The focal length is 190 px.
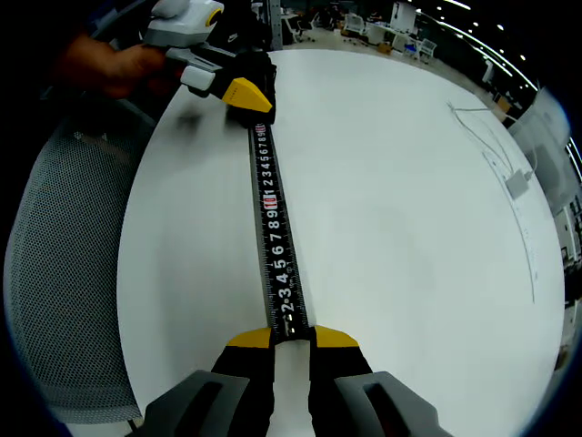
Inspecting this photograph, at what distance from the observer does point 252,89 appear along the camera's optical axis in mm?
148

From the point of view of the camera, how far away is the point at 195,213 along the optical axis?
160 mm

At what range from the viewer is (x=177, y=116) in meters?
0.222

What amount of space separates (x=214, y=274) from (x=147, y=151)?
21.6cm

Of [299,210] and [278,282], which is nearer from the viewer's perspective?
[278,282]

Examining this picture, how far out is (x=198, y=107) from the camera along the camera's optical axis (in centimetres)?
22.3

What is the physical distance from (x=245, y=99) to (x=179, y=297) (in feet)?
0.631

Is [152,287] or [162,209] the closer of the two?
[152,287]

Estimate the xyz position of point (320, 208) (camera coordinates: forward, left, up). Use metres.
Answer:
(0.157, -0.022, 0.019)

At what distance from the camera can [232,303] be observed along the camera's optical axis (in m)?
0.132

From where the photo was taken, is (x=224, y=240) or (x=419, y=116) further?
(x=419, y=116)

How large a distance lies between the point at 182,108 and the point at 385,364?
0.414 m

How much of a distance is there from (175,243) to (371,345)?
18.2 cm

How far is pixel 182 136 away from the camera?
20.2 cm

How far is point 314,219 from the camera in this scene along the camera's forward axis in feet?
0.502

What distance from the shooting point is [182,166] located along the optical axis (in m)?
0.182

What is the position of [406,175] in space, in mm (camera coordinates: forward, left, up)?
(167, -116, 58)

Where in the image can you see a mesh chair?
[64,274]
